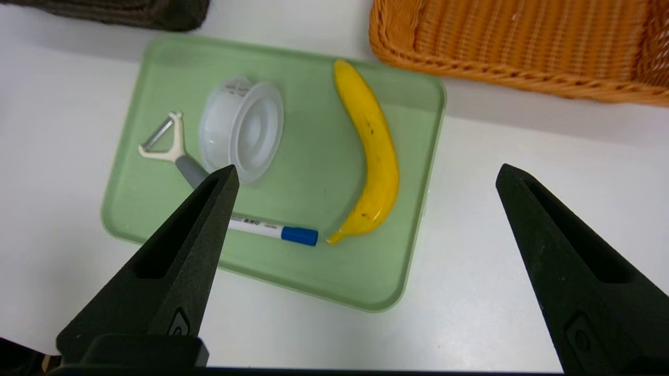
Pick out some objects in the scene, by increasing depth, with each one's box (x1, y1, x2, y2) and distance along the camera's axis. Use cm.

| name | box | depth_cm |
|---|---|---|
| clear plastic container | [199, 77, 283, 184] | 32.0 |
| orange wicker basket | [370, 0, 669, 107] | 34.3 |
| yellow banana | [326, 60, 399, 244] | 34.4 |
| blue and white marker | [228, 214, 318, 246] | 37.3 |
| green tray | [101, 34, 445, 311] | 39.1 |
| vegetable peeler | [139, 111, 209, 189] | 39.9 |

